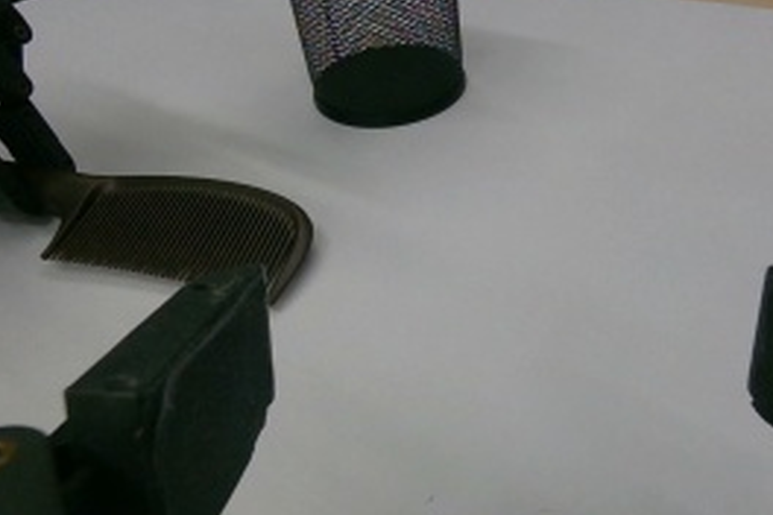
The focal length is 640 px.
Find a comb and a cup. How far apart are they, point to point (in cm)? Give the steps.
Comb: pixel (188, 223), depth: about 26.1 cm
Cup: pixel (376, 10), depth: about 28.1 cm
Difference across the image: about 12.1 cm
Depth difference = 28.1 - 26.1 = 2.0 cm
Distance = sqrt(difference across the image^2 + depth difference^2) = sqrt(12.1^2 + 2.0^2) = 12.3 cm
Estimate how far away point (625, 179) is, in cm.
27.1
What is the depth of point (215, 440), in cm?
7.4
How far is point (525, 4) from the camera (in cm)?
42.0
